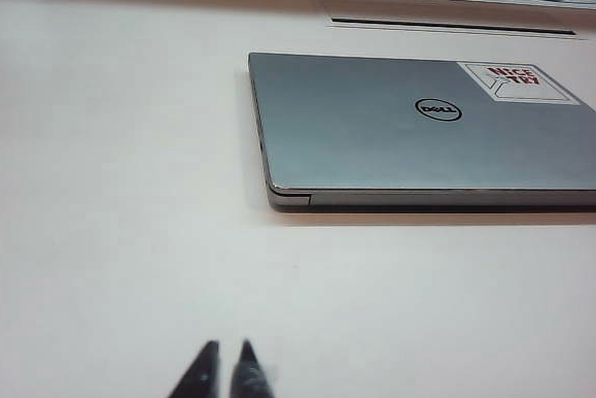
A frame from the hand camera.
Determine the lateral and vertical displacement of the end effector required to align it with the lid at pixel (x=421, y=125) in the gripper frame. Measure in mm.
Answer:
Right: 128 mm, down: 76 mm
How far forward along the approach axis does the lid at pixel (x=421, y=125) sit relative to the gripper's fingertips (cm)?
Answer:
30 cm
